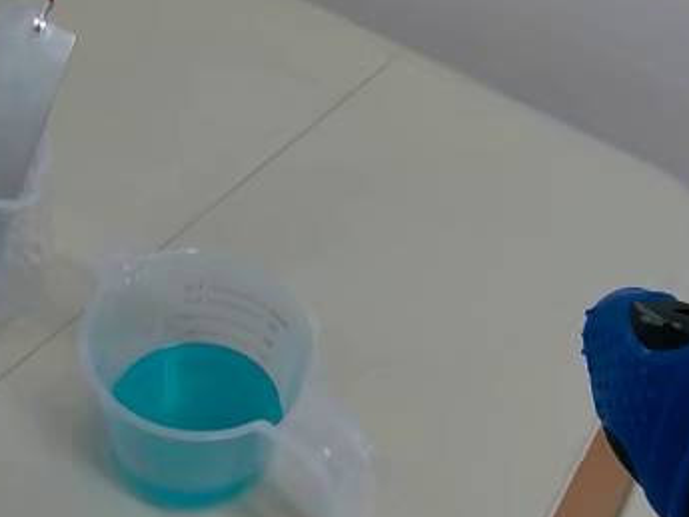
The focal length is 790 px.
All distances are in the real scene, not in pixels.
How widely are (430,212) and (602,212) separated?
124 millimetres

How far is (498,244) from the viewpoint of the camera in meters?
0.499

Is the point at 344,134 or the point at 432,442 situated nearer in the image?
the point at 432,442

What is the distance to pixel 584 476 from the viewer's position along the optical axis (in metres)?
0.395

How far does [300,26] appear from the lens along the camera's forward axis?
2.079 ft

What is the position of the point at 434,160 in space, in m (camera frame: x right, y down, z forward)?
(0.062, -0.067, 0.546)

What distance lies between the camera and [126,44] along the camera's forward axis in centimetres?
58.1

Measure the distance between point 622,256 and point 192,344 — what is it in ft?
0.972

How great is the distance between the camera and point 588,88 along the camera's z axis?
0.726 m

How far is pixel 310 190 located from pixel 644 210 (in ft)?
0.767

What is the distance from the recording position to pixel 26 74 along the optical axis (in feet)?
1.208

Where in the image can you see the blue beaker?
[202,384]

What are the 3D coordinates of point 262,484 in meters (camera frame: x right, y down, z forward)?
(-0.038, 0.105, 0.359)

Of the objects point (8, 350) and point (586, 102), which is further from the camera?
point (586, 102)

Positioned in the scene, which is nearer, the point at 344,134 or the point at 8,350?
the point at 8,350

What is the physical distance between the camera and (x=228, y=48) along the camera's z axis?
1.962 ft

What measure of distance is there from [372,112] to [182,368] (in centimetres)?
28.0

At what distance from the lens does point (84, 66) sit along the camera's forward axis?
0.554m
